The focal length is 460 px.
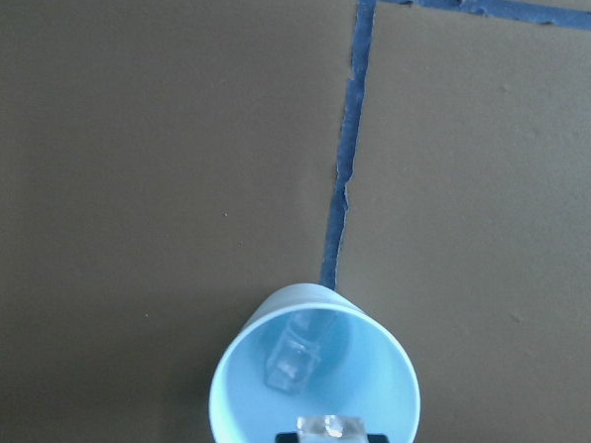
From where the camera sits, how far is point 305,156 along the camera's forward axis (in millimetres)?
244

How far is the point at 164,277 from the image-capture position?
247 millimetres

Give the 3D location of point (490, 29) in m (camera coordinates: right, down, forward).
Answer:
(0.103, -0.102, 0.242)

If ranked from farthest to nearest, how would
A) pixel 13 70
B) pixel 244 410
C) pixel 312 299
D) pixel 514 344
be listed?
1. pixel 514 344
2. pixel 13 70
3. pixel 244 410
4. pixel 312 299

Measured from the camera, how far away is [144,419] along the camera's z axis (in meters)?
0.252

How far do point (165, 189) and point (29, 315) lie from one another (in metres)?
0.100

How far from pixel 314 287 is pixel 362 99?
4.02 inches

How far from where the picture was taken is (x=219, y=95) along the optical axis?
9.43 inches

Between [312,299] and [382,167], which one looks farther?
[382,167]

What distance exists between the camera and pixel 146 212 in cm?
24.3

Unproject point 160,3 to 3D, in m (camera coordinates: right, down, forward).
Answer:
(-0.070, -0.113, 0.234)

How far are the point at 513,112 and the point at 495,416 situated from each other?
0.169 m

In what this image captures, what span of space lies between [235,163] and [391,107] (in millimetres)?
88

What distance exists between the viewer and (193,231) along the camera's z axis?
0.245 metres

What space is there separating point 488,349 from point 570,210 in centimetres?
8.9

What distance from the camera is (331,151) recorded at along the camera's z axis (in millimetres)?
244

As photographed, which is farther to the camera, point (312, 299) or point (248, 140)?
point (248, 140)

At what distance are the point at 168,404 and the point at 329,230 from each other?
130 mm

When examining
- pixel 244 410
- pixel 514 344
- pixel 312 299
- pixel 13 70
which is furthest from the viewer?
pixel 514 344

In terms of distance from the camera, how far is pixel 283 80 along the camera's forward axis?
0.240 m

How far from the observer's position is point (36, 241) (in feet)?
0.795

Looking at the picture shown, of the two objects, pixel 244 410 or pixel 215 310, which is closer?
pixel 244 410

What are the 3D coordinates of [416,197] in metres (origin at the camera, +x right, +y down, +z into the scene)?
(0.066, -0.013, 0.248)
